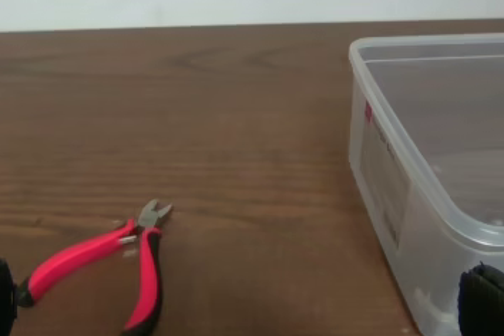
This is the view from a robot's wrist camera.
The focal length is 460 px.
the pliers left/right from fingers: left 6.6cm
